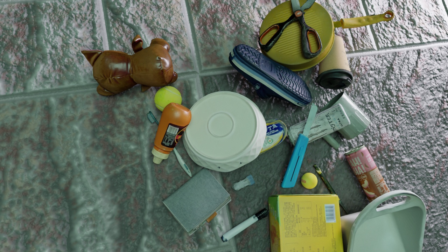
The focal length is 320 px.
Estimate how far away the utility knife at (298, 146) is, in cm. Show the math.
Edges: (315, 105), (287, 188)
Real size parallel to the image plane ≈ 21.4 cm
Size in pixels = √((315 − 287)² + (188 − 105)²) = 88 px
Distance = focal length × real size / size in pixels = 320 × 21.4 / 88 = 77.8 cm
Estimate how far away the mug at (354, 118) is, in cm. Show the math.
Edges: (323, 138), (358, 106)
Real size parallel to the image plane ≈ 12.5 cm
Size in pixels = √((358 − 323)² + (138 − 106)²) = 47 px
Distance = focal length × real size / size in pixels = 320 × 12.5 / 47 = 85.1 cm
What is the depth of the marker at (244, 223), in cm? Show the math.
Edges: (221, 239), (267, 210)
Real size parallel to the image plane ≈ 13.1 cm
Size in pixels = √((267 − 221)² + (239 − 210)²) = 54 px
Distance = focal length × real size / size in pixels = 320 × 13.1 / 54 = 77.6 cm
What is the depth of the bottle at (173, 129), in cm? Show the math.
Edges: (184, 106), (153, 162)
Real size parallel to the image plane ≈ 14.9 cm
Size in pixels = √((184 − 153)² + (162 − 106)²) = 64 px
Distance = focal length × real size / size in pixels = 320 × 14.9 / 64 = 74.5 cm
